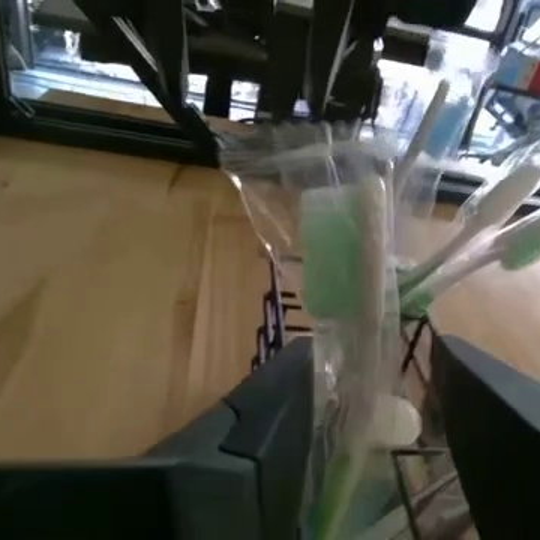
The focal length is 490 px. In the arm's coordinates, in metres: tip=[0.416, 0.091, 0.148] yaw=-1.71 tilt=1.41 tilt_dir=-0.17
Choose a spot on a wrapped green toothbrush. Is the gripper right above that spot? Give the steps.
Wrapped green toothbrush: pixel (341, 285)
Where the gripper would land: (382, 351)
Gap right in the picture ≈ -0.012 m
Gap up in the picture ≈ 0.003 m
Picture right, in the arm's axes = (cos(yaw), sin(yaw)) = (cos(-1.71), sin(-1.71)) = (-0.139, -0.990)
Picture up, in the arm's axes = (-sin(yaw), cos(yaw)) = (0.990, -0.139)
Move = gap right · picture right + gap up · picture up = -0.012 · (-0.139, -0.990) + 0.003 · (0.990, -0.139) = (0.005, 0.011) m
Goal = tip + move = (0.416, 0.091) + (0.005, 0.011) = (0.421, 0.102) m
Distance to move = √(0.005² + 0.011²) = 0.012 m
Lined up (within 0.02 m)? 0.012 < 0.02, so yes
